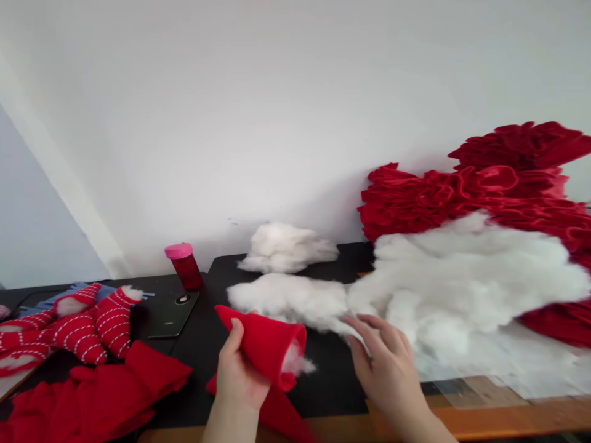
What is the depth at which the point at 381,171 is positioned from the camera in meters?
0.695

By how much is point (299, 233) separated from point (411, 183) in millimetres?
337

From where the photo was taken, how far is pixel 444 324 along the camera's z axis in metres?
0.386

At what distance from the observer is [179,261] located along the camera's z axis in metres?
0.517

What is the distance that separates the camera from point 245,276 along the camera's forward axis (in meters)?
0.630

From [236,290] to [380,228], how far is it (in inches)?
19.99

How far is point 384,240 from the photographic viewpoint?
54.6cm

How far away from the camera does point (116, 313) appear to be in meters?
0.379

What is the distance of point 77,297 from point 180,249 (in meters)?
0.316

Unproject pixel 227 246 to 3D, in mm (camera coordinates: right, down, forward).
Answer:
(-283, 138, 764)

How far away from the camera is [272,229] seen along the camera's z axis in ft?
1.889

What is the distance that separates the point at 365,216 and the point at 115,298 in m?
0.792

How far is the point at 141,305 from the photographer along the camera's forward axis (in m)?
0.488

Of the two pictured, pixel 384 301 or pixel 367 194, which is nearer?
pixel 384 301

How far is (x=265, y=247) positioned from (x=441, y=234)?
16.28 inches

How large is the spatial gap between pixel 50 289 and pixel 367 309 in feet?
3.303

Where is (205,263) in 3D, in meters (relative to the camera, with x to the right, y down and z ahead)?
(-0.372, 0.233, 0.748)

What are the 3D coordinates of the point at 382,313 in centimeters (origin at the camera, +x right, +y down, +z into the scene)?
(16.0, 23.6, 40.9)

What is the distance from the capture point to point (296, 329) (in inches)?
10.06
